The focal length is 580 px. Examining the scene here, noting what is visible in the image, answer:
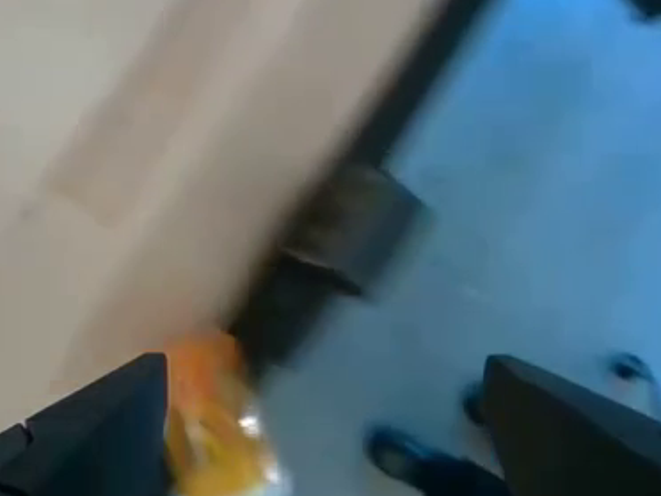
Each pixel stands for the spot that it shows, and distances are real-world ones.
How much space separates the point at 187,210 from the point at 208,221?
0.011 m

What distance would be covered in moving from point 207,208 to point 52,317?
82mm

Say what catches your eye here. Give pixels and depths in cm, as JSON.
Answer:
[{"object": "orange pill bottle", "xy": [210, 432], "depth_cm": 23.3}]

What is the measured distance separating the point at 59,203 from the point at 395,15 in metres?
0.186

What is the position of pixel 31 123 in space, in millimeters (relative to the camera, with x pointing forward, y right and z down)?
(226, -124, -52)

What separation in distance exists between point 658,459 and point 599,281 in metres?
1.519

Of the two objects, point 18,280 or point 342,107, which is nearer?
point 18,280

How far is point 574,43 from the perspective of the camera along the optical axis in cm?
142.5

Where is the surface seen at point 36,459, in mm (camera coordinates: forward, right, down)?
(60, -33, 24)

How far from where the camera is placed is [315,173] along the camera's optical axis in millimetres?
281

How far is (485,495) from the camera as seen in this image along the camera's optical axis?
105.0 cm

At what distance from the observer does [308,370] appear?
3.762 ft

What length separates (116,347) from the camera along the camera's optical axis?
0.791ft

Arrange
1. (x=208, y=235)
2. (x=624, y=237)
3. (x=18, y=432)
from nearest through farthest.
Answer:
1. (x=18, y=432)
2. (x=208, y=235)
3. (x=624, y=237)

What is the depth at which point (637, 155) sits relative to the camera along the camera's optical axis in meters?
1.514

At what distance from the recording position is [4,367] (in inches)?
8.70

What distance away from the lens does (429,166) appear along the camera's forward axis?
126.2cm

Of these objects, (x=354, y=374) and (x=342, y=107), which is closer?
(x=342, y=107)
